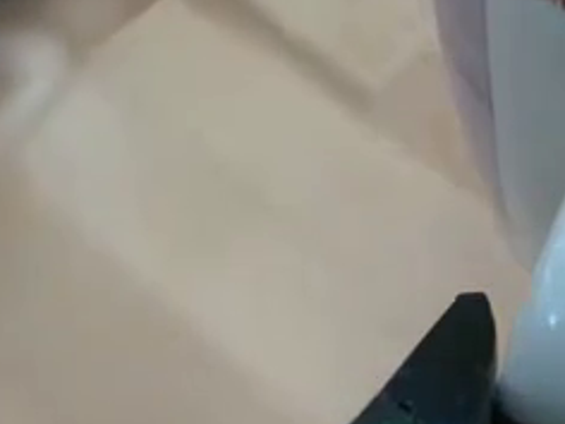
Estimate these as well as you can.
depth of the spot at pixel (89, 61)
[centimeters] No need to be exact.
roughly 33 cm

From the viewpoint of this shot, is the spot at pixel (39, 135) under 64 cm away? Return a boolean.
true

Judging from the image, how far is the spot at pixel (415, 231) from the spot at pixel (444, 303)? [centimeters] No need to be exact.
roughly 3 cm

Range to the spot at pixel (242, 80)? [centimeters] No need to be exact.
roughly 31 cm

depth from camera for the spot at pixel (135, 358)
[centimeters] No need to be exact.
roughly 26 cm

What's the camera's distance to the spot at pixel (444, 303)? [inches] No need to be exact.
roughly 10 in

